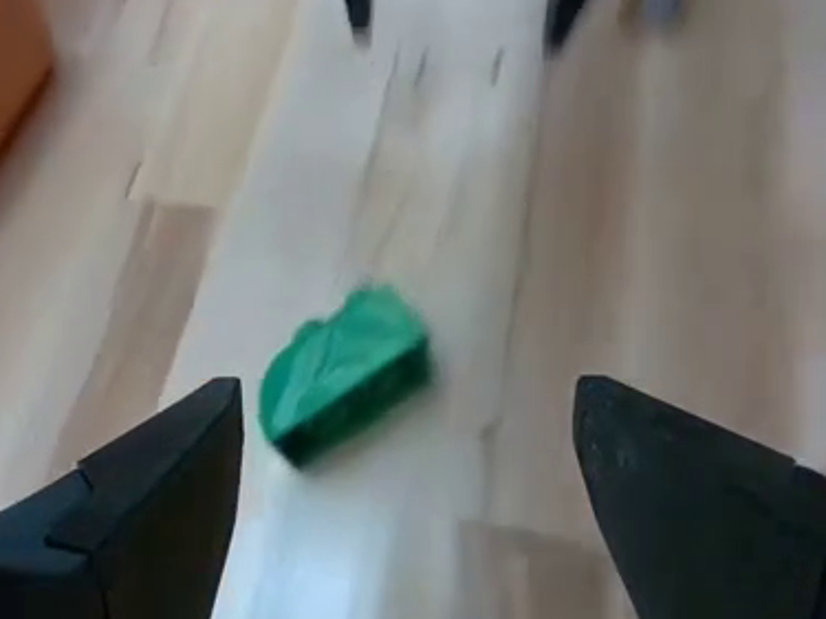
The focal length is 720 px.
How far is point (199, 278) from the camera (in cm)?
23.2
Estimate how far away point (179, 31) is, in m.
0.286
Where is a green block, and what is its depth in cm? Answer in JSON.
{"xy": [351, 366], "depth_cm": 17.7}
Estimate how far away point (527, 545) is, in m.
0.182
